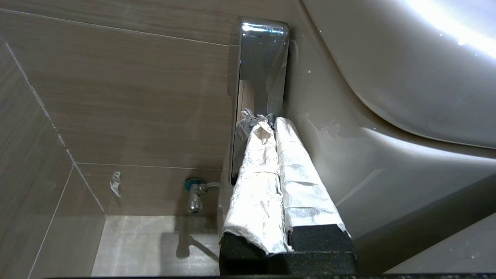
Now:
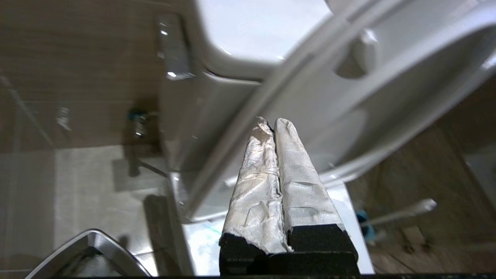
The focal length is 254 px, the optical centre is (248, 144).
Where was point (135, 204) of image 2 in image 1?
out of view
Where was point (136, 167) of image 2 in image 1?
[186, 246]
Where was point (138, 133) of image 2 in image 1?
[192, 207]
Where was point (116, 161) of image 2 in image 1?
[165, 234]
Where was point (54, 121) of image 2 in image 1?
[106, 185]
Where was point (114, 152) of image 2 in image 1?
[165, 224]
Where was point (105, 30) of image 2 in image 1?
[171, 81]
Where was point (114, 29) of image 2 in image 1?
[180, 80]
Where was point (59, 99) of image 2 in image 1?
[113, 161]
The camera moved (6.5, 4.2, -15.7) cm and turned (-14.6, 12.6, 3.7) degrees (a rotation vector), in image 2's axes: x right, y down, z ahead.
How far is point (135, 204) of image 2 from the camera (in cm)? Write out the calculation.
Match in image 1: out of view, so can't triangulate
Depth ≈ 83.2 cm
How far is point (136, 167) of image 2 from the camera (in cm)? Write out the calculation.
Match in image 1: (186, 246)
Lens distortion: small
Corrected for the turn = (186, 246) rotated by (14.6, -12.6, -3.7) degrees = (134, 187)
Parallax in y = 187 - 167 = 20 px
Pixels from centre = 187 - 144 = 43 px
Depth = (focal length * move down - pixels from centre * move ahead) / parallax = (254 * 4.2 - 43 * (-15.7)) / 20 = (1066.8 - (-675.1)) / 20 = 1741.9 / 20 = 87.1 cm
